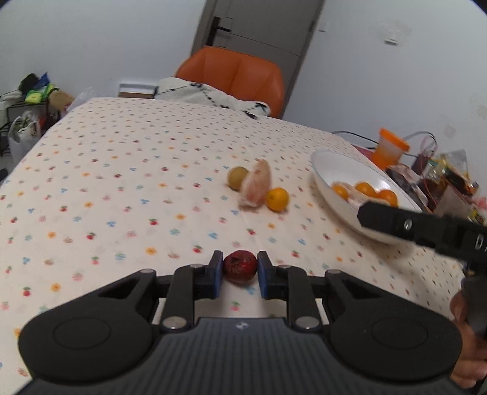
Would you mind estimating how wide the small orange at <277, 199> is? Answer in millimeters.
~24 millimeters.
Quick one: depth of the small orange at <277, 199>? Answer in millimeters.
~231 millimeters.
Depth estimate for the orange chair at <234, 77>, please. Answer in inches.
~34.8 inches.
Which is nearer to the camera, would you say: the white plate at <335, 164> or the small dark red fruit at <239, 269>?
The small dark red fruit.
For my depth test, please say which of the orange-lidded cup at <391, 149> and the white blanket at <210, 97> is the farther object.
The white blanket.
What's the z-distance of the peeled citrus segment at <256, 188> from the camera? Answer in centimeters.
~22.2 centimeters.
